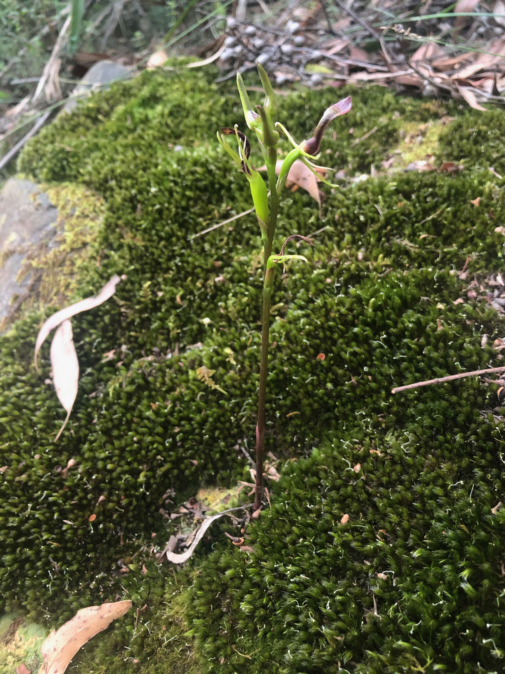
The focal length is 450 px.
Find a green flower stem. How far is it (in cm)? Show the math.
Pixel: (265, 325)
Edges: (257, 508), (273, 147)
Span in pixels = sqrt((273 - 257)^2 + (508 - 147)^2) = 361 px
Physical span ≈ 16.9 cm
Distance = focal length * physical span / span in pixels = 450 * 16.9 / 361 = 21.1 cm
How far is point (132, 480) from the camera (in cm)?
28.0
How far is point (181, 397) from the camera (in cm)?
30.0
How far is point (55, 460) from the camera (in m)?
0.287
